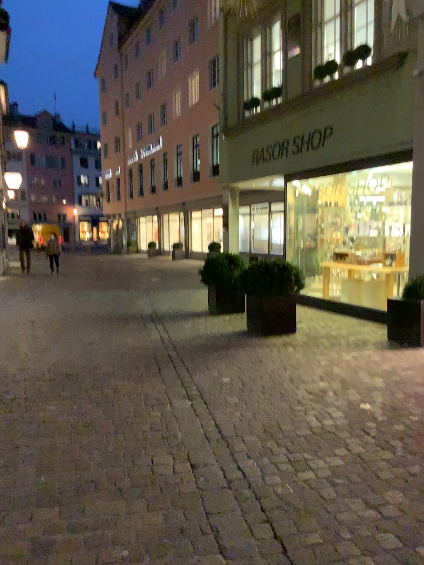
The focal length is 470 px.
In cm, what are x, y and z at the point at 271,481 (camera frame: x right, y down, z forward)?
(32, 108, 245)

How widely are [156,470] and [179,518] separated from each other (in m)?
0.45

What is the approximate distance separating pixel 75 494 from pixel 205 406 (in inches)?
54.6

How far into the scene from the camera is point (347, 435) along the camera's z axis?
118 inches

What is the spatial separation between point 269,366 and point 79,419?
198 cm

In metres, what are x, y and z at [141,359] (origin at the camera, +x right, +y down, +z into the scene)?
(-0.71, 0.85, 4.77)

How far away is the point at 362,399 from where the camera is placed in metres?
3.59

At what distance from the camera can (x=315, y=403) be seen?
139 inches

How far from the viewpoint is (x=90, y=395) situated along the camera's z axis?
3707 millimetres

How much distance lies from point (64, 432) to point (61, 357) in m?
1.90

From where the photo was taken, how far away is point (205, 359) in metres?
4.78

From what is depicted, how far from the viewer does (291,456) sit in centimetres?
271

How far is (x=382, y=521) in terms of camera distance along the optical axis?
2105mm

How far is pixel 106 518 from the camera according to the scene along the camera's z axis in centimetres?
211

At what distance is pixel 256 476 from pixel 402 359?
2.73 metres

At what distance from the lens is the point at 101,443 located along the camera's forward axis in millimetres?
2846

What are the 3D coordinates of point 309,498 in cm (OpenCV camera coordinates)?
(48, 109, 229)
